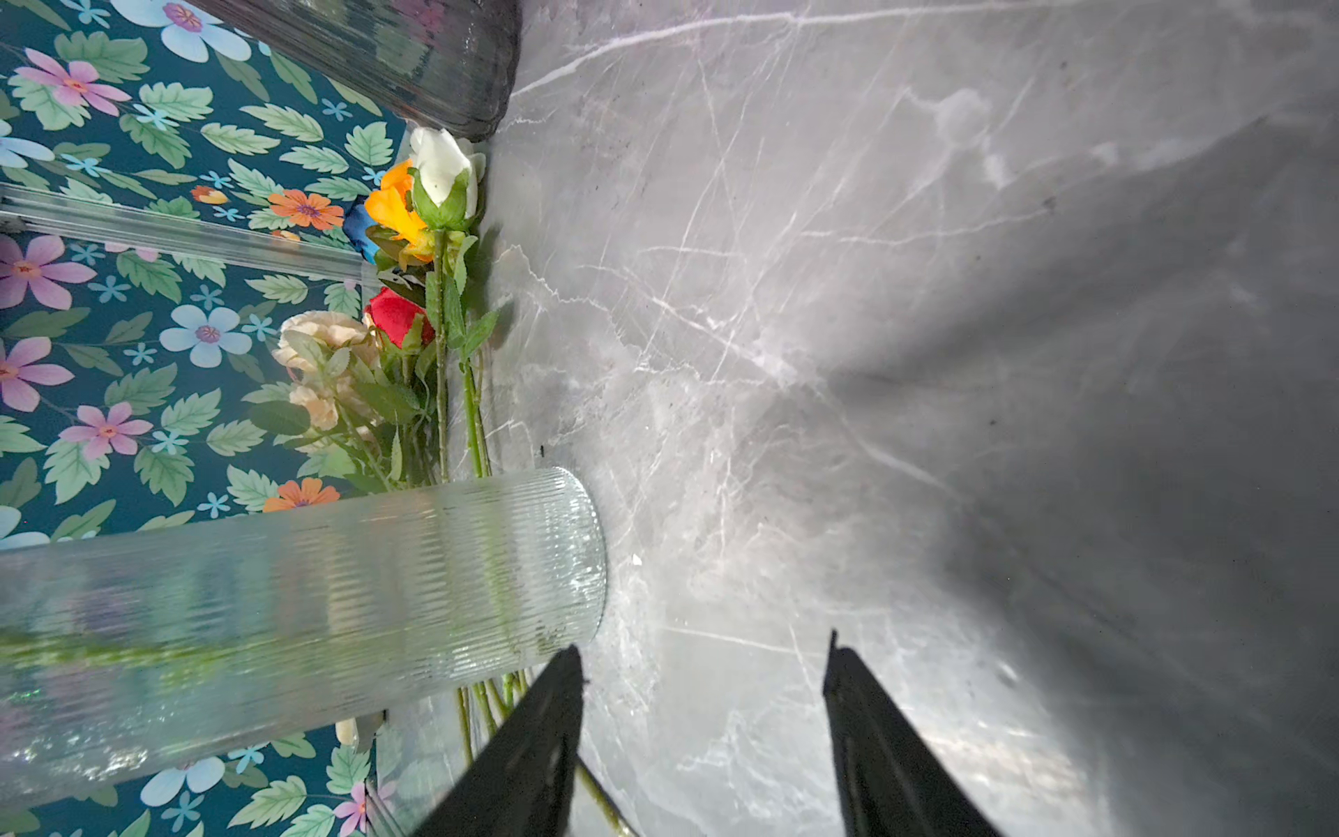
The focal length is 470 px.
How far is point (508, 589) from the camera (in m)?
0.195
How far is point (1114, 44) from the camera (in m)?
0.089
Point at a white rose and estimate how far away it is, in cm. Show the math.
Pixel: (443, 155)
Endpoints: (431, 198), (460, 139)
Span in the image = √((460 − 431)² + (198 − 139)²) = 66 px
Actual span ≈ 4.3 cm
Distance from the camera = focal length × actual span / span in the image = 470 × 4.3 / 66 = 30.6 cm
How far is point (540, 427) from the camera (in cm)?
26.7
